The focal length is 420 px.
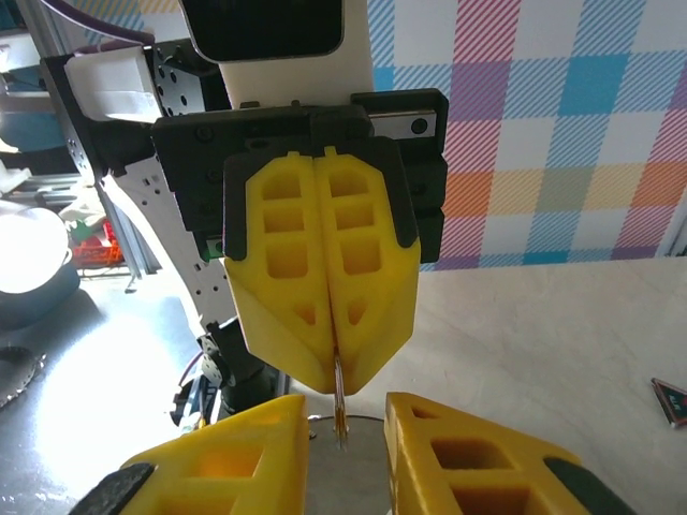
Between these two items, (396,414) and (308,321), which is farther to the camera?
(308,321)

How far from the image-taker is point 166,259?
0.445 meters

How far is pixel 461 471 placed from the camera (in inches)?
2.41

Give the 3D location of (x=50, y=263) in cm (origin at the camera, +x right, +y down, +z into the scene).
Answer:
(-43.9, 0.7, 63.8)

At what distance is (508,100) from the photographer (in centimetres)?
64.7

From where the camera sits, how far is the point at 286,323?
98mm

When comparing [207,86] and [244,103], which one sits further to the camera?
[207,86]

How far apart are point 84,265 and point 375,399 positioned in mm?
647

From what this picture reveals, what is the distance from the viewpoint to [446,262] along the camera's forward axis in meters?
0.823

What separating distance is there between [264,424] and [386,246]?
0.169ft

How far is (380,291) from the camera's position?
3.96 inches

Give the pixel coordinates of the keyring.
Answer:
[340, 406]

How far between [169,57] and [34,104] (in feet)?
2.160

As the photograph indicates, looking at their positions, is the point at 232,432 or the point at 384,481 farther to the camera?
the point at 384,481

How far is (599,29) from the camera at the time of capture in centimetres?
59.5

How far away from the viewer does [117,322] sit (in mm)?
693

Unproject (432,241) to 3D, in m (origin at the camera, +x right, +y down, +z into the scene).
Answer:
(0.037, -0.007, 0.169)

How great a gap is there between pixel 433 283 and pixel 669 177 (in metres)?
0.456
